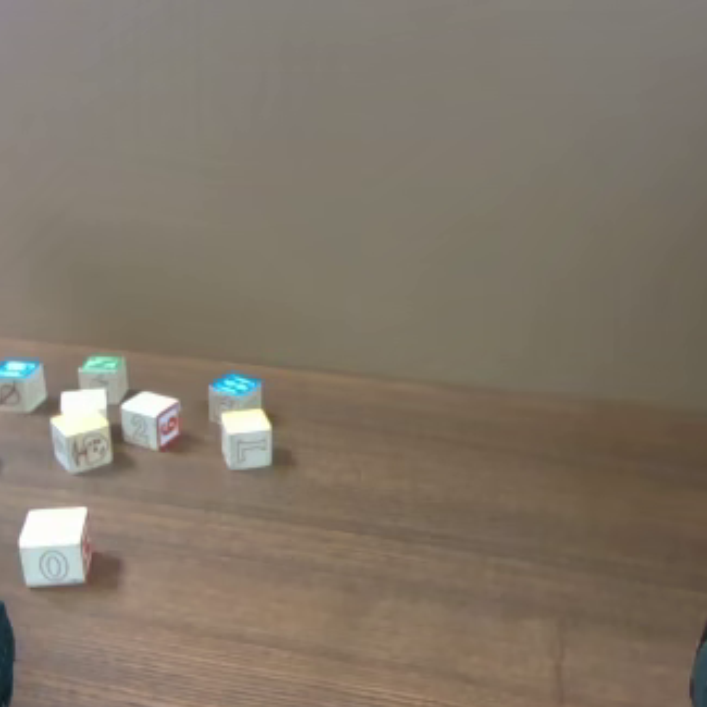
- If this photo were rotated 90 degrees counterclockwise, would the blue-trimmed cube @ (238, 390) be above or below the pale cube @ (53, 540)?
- above
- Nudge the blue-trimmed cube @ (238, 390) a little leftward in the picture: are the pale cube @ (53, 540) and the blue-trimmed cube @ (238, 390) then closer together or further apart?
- closer together
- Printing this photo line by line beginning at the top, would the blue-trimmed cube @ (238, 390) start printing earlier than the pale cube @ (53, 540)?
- yes
